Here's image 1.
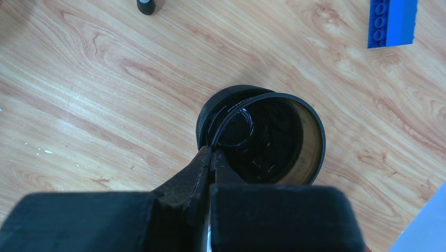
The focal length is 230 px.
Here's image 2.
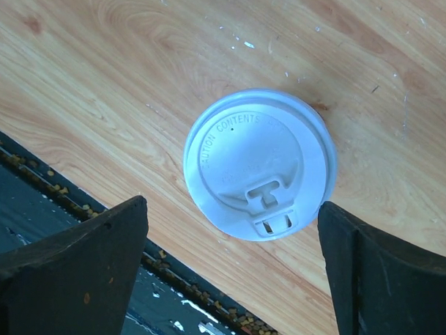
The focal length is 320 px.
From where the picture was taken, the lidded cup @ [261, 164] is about 0.17 metres away.
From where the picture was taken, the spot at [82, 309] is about 0.09 metres away.
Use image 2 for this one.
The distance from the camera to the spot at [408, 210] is 0.26 metres.
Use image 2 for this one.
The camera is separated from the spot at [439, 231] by 0.25 metres.
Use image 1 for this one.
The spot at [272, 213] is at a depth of 0.03 metres.
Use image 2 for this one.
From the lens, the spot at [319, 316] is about 0.31 metres away.
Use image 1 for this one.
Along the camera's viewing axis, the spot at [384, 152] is 0.36 metres out.
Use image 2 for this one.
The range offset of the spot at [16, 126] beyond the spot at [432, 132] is 0.09 metres.
